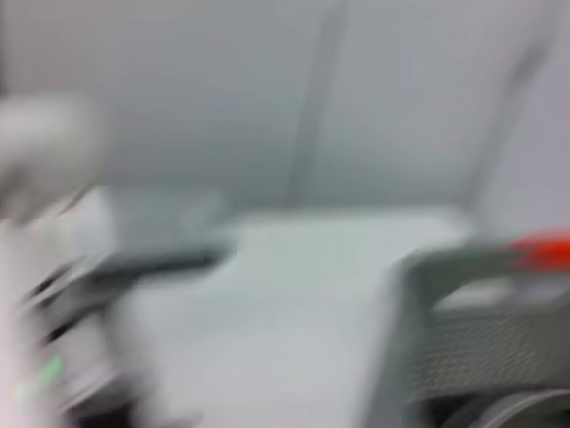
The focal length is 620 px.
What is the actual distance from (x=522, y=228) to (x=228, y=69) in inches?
15.76

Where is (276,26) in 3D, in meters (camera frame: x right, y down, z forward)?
(-0.010, -0.221, 0.734)

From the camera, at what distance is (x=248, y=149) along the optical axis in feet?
2.751

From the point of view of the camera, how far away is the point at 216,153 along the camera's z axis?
83.7 centimetres

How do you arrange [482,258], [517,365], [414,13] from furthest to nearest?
[414,13] → [517,365] → [482,258]

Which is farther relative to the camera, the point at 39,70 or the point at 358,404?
the point at 39,70

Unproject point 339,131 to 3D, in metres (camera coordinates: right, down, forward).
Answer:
(0.073, -0.111, 0.838)

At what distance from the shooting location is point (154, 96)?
0.774 m

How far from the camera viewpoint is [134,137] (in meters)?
0.810

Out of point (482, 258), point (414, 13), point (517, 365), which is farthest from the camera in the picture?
point (414, 13)

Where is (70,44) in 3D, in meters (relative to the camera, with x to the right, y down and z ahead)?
(-0.248, -0.196, 0.722)

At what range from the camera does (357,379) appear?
59.2 cm

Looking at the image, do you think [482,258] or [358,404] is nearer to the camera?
[482,258]

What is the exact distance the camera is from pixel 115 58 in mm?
737

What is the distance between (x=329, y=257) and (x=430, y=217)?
6.26 inches

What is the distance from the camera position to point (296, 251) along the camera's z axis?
2.342 ft

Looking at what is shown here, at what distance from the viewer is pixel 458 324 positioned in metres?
0.519

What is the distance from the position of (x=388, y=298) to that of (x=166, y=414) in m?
0.263

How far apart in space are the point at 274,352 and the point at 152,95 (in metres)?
0.363

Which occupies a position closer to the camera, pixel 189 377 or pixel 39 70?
pixel 189 377

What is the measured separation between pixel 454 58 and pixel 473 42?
0.092 ft

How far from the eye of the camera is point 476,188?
0.875 m

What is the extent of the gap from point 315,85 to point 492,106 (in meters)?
0.228
